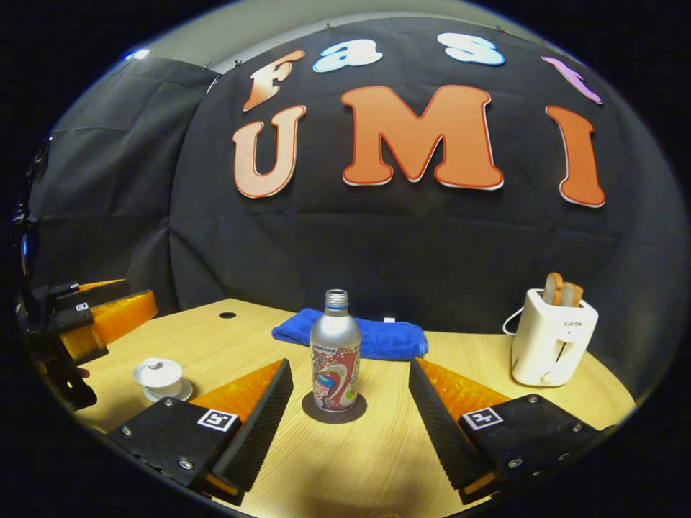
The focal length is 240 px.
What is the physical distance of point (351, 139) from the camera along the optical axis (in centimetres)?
54.5

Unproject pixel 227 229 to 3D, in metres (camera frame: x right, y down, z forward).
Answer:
(-0.416, -0.122, 0.736)

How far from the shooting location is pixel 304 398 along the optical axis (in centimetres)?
31.3

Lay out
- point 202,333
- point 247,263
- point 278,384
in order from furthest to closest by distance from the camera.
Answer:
point 247,263 > point 202,333 > point 278,384

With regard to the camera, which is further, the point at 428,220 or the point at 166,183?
the point at 166,183

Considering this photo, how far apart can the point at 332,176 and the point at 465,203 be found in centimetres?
35.0

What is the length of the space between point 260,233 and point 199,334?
39.5cm

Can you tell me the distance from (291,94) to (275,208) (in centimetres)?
47.1

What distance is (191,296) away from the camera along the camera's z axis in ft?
2.775

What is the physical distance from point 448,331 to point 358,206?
455 mm

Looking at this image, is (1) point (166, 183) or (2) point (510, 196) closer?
(2) point (510, 196)

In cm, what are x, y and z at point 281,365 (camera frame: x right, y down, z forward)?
(-4.2, 7.9, 13.1)

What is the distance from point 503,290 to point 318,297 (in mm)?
518

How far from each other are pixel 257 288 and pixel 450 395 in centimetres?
74.2

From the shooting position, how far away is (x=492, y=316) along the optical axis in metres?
0.509

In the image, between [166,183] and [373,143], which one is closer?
[373,143]

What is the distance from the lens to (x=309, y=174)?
1.989 ft

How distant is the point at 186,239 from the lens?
810mm

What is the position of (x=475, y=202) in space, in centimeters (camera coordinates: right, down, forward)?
(30.6, -15.4, 47.0)

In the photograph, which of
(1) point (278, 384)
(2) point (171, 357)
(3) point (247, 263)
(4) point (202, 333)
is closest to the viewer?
(1) point (278, 384)

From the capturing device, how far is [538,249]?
0.432 metres

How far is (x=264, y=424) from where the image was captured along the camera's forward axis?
76mm

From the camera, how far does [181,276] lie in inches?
33.15
